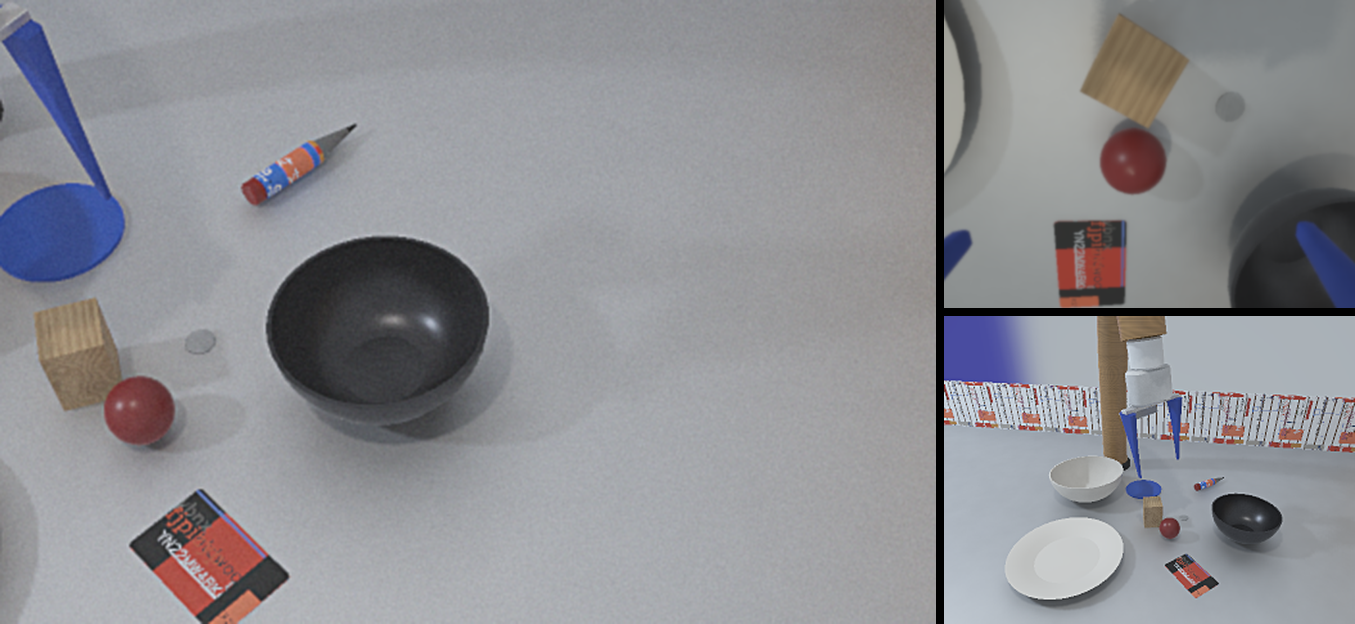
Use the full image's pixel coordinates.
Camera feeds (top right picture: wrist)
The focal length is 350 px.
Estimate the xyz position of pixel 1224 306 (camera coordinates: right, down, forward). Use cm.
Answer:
(6.9, 13.9, 31.2)

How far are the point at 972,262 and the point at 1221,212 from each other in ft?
0.634

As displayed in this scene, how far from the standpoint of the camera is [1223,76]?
230 millimetres

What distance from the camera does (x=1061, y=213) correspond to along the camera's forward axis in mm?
260

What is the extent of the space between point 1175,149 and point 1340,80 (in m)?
0.125

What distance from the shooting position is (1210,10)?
0.214 m

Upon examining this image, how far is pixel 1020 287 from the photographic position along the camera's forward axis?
28.3 centimetres

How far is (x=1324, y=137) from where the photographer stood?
0.832ft

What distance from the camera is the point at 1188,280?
0.296 meters

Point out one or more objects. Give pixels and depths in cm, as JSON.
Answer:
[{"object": "bowl", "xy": [1287, 277], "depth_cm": 29.4}, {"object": "card", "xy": [1091, 262], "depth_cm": 27.9}, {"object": "block", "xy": [1134, 71], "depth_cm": 17.2}, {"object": "coin", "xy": [1230, 107], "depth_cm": 23.6}, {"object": "ball", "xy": [1133, 160], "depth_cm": 20.4}]

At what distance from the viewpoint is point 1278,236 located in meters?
0.281

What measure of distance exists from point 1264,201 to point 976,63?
22.2cm

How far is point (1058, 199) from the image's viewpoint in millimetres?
255

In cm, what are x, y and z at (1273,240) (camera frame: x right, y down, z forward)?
(10.3, 7.2, 28.2)
